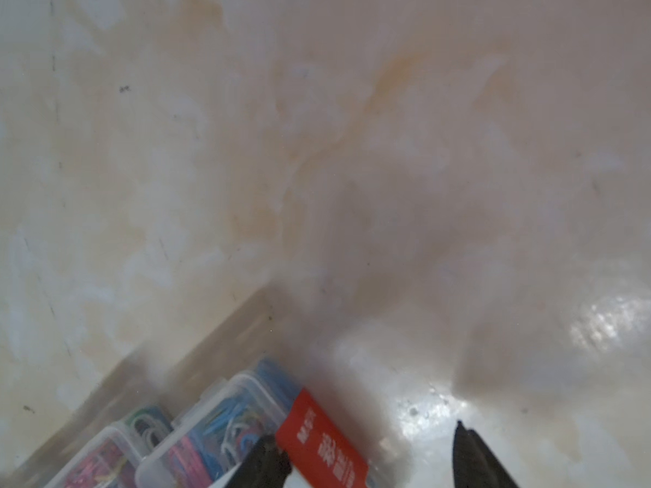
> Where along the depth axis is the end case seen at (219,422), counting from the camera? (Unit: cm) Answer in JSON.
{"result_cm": 11.2}
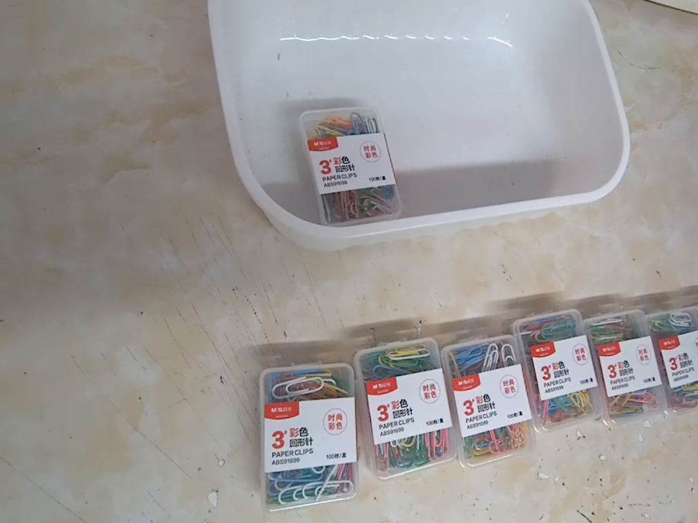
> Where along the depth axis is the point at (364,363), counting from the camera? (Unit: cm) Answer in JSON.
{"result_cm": 26.5}
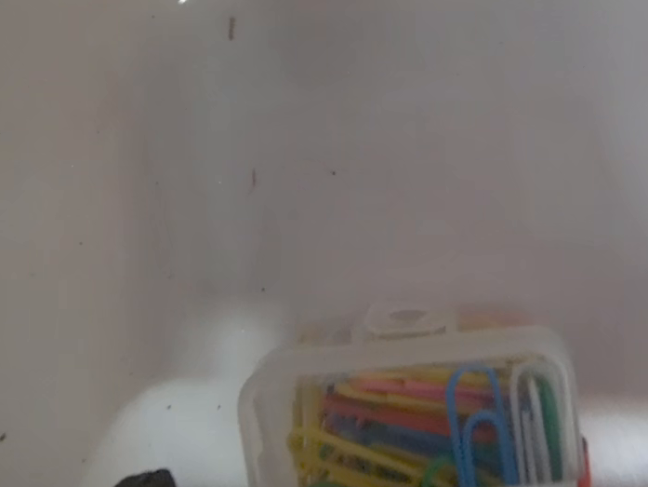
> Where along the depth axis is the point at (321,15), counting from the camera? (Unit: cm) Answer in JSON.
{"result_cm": 10.4}
